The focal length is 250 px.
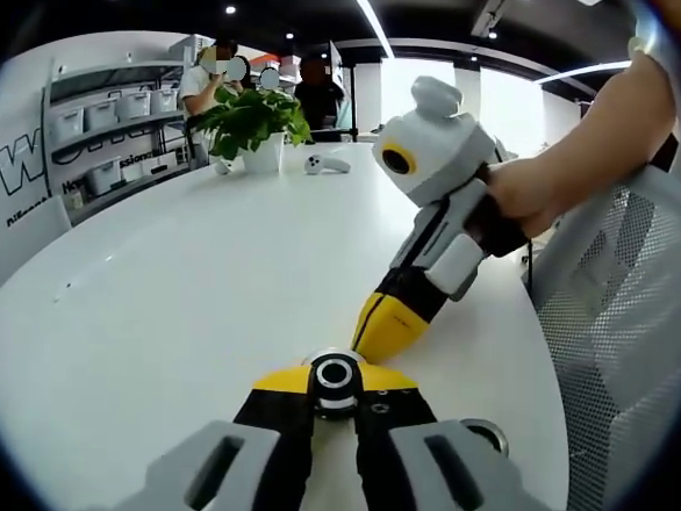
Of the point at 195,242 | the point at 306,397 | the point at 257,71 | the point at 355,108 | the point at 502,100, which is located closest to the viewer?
the point at 306,397

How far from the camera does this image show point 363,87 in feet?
14.98

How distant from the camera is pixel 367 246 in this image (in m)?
0.28

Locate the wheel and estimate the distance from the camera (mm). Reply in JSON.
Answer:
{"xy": [332, 375], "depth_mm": 116}

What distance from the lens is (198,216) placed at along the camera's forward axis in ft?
1.33

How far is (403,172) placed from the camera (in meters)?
0.16

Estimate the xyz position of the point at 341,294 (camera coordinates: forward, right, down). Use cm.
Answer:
(20.9, 0.0, 3.3)

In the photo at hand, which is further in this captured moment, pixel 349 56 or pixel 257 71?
pixel 349 56

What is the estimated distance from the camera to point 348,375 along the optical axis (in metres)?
0.11

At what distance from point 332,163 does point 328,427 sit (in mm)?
657

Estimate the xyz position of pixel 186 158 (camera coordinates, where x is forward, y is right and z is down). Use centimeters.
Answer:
(219.1, -172.0, -108.2)

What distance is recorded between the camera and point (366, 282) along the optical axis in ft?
0.73

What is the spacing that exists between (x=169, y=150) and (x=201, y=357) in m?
2.94

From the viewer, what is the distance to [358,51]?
4.00 m

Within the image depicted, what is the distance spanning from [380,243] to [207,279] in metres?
0.20

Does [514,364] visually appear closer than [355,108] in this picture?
Yes

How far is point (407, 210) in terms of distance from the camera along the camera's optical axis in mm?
390

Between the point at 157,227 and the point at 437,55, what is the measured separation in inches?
234.46
